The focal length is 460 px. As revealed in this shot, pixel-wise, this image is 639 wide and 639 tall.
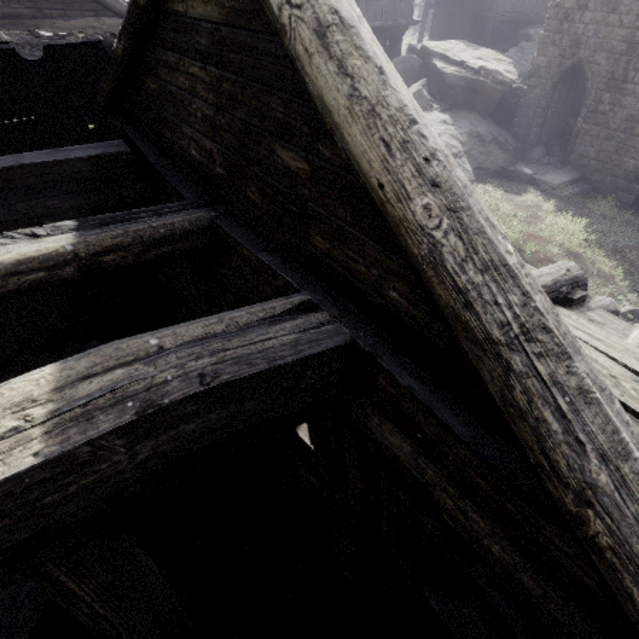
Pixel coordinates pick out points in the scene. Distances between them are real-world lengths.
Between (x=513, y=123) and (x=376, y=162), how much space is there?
74.7 feet

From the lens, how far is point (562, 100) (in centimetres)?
2044

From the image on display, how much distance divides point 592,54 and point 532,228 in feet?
28.4

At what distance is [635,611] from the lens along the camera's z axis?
5.37 ft

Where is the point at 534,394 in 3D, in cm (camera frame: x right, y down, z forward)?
(85, 30, 182)

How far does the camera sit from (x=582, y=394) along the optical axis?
180 cm

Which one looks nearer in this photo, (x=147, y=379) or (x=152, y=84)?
(x=147, y=379)

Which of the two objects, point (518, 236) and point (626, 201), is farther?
point (626, 201)

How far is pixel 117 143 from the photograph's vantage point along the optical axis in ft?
18.3

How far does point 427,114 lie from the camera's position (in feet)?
66.3

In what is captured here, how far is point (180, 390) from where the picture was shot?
230 cm

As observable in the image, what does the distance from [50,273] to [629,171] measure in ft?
70.8

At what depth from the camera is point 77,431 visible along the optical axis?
6.85 feet

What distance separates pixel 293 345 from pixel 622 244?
16861 millimetres

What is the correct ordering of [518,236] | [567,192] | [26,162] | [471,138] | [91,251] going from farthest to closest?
1. [471,138]
2. [567,192]
3. [518,236]
4. [26,162]
5. [91,251]

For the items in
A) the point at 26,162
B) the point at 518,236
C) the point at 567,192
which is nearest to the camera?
the point at 26,162

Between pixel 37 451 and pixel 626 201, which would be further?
pixel 626 201

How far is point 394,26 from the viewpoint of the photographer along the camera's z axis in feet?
86.9

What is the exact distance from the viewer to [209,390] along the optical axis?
7.67 feet

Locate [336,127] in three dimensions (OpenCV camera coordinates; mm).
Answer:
(84, -989, 2363)

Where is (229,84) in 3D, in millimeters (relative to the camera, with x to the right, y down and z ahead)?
(-708, -1834, 3567)

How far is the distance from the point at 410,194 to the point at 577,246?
14.4 metres

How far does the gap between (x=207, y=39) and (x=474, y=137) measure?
1908 cm
